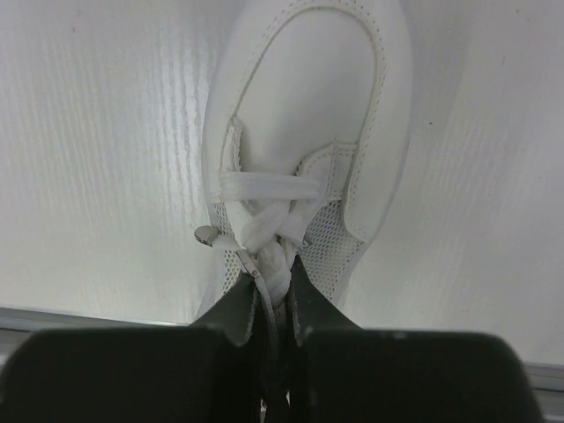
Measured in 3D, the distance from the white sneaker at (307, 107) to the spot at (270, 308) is 6 centimeters.
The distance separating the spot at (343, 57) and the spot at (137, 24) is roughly 9 centimeters.
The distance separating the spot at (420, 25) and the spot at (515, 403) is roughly 15 centimeters.
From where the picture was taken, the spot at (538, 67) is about 14 centimeters away.
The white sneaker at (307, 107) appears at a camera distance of 11 centimeters.
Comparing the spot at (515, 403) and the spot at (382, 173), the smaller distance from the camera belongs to the spot at (515, 403).
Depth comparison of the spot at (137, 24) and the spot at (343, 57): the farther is the spot at (137, 24).
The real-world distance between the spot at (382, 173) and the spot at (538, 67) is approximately 8 centimeters.
